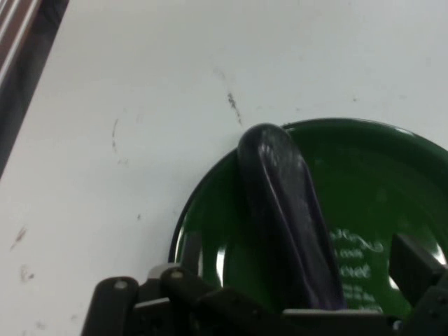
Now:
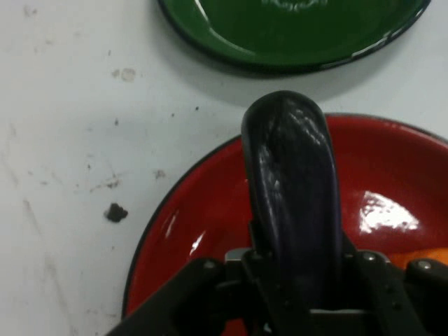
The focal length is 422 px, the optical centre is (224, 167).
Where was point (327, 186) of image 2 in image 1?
moved
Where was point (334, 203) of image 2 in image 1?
moved
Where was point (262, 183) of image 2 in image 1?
moved
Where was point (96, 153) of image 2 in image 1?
out of view
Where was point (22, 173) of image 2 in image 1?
out of view
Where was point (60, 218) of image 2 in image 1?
out of view
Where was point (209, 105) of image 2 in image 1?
out of view
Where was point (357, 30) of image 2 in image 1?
out of view
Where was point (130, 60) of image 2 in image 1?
out of view
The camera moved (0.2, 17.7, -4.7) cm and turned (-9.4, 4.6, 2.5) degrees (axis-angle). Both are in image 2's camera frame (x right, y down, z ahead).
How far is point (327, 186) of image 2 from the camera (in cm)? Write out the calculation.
Match in image 1: it moved, so can't triangulate
Depth by eye ≈ 15.2 cm
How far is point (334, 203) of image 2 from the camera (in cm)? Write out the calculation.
Match in image 1: it moved, so can't triangulate
Depth by eye ≈ 15.3 cm
